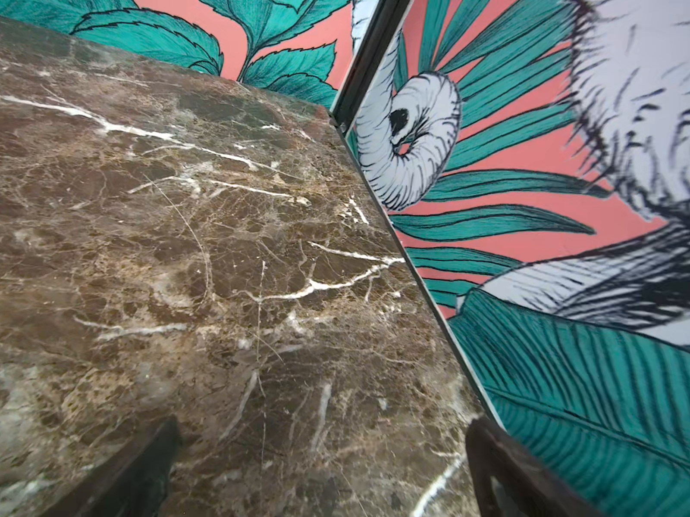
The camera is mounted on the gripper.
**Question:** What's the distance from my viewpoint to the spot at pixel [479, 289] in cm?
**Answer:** Approx. 34.0 cm

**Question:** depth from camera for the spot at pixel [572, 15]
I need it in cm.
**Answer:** Approx. 27.8 cm

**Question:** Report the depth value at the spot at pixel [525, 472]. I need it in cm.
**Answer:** Approx. 7.1 cm

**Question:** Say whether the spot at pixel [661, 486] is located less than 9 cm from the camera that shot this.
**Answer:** No

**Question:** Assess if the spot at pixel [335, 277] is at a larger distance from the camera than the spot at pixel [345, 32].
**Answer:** No

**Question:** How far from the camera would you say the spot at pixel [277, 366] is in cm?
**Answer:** Approx. 19.9 cm

